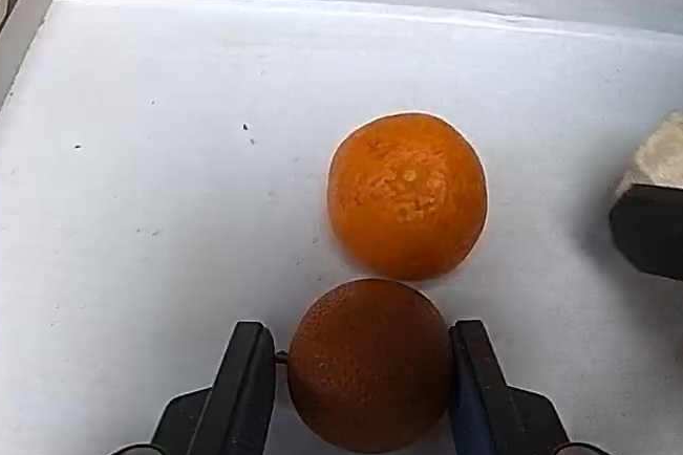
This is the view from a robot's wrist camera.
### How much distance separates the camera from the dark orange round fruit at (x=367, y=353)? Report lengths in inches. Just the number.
4.0

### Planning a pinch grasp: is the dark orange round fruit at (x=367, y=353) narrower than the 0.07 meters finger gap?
yes

